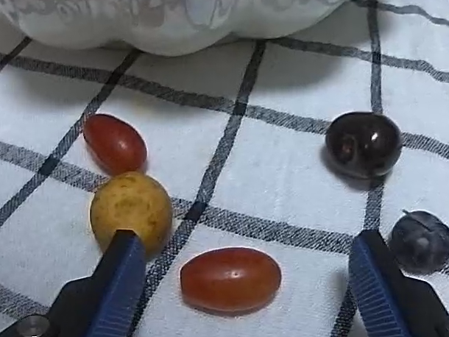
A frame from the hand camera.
Query: Starting from the middle of the photo, should the arm slide right or left to avoid the blueberry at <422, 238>?
[a] left
[b] right
Result: [a] left
Query: If I flick the dark cherry at <364, 145> sideways toward whichever left-or-right border of the image is farthest, does it go left or right?
[a] left
[b] right
Result: [a] left
